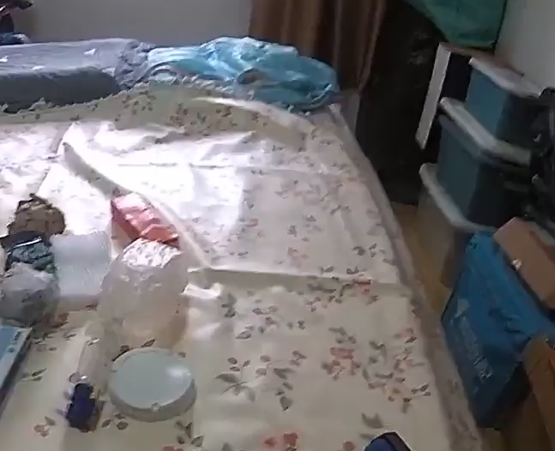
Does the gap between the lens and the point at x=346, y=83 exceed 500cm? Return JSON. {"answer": false}
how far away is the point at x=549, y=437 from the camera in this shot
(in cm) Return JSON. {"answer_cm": 88.1}
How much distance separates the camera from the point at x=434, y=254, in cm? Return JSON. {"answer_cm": 180.1}
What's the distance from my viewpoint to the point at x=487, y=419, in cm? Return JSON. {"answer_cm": 119.5}
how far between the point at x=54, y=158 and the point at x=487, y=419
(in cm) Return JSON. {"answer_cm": 115.7}
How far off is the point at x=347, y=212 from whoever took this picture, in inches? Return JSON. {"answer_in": 34.4}
